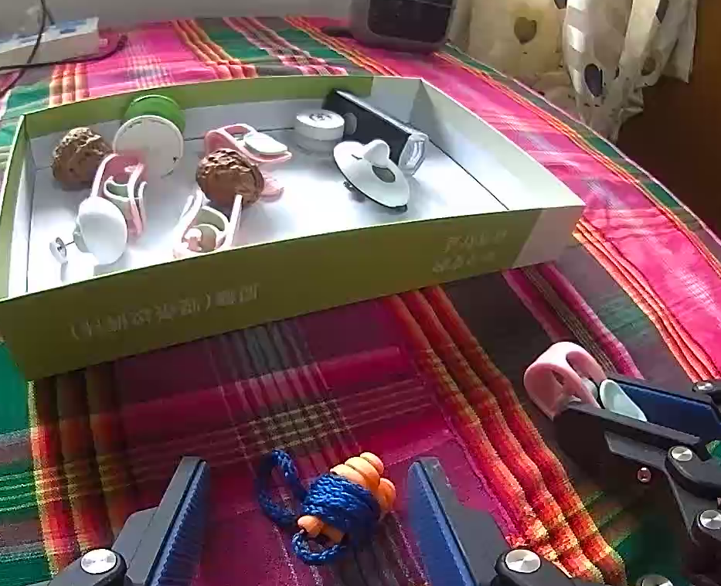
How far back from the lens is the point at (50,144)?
20.2 cm.

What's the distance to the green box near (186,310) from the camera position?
13.8 cm.

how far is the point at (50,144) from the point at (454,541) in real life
25.0 cm.

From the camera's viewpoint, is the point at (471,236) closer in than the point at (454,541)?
No.

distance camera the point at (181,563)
7.8 cm.

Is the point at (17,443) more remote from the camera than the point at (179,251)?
No.

